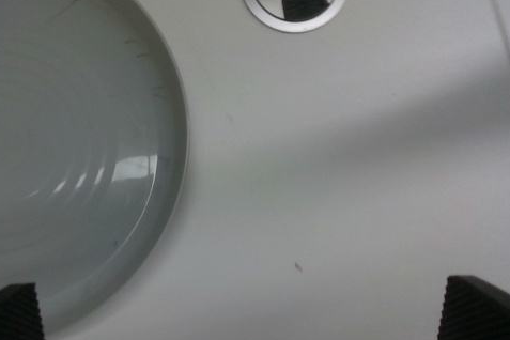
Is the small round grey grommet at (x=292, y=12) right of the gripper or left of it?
Right.
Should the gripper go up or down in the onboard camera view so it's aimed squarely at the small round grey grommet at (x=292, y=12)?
Up.
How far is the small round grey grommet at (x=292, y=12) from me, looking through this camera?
Around 24.6 centimeters.
